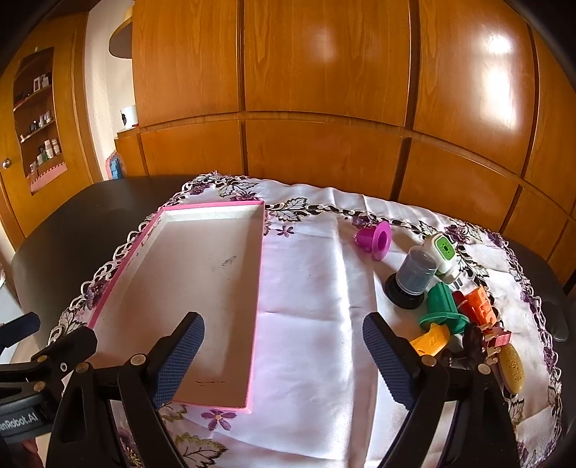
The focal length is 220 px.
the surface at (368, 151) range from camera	44.1 centimeters
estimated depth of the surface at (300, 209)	39.4 centimeters
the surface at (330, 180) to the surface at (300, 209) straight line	17.4 centimeters
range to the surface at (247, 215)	36.4 centimeters
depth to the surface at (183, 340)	8.8 centimeters
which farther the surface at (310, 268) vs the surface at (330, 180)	The surface at (330, 180)
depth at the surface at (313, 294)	25.4 centimeters
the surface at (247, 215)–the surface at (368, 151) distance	31.3 centimeters
